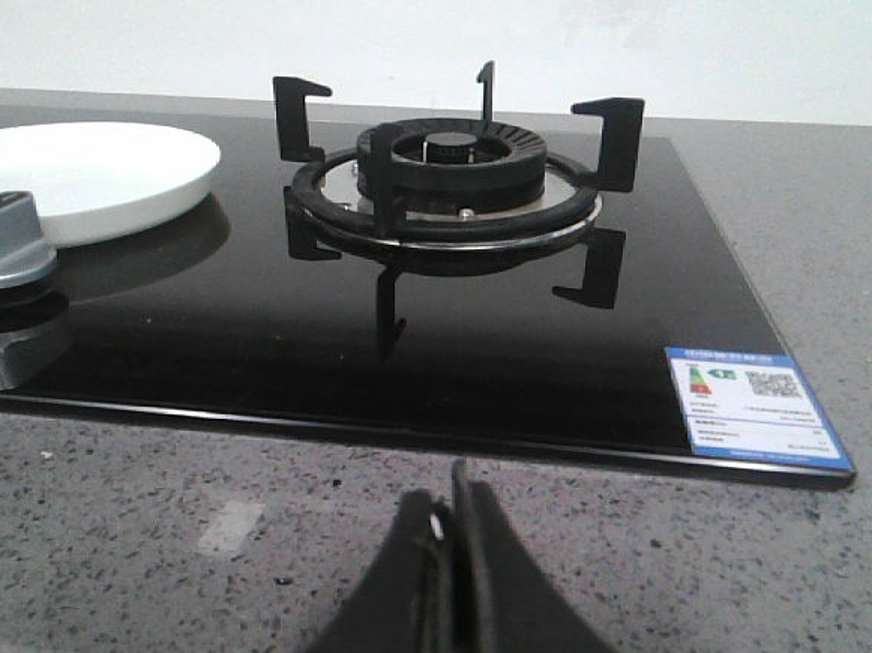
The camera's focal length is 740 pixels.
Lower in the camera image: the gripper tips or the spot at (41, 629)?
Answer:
the spot at (41, 629)
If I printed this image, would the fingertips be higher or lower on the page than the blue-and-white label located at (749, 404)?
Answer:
lower
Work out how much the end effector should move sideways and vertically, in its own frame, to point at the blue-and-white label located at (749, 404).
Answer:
0.103 metres right / 0.037 metres down
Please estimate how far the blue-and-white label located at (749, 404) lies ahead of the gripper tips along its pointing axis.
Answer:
0.131 metres
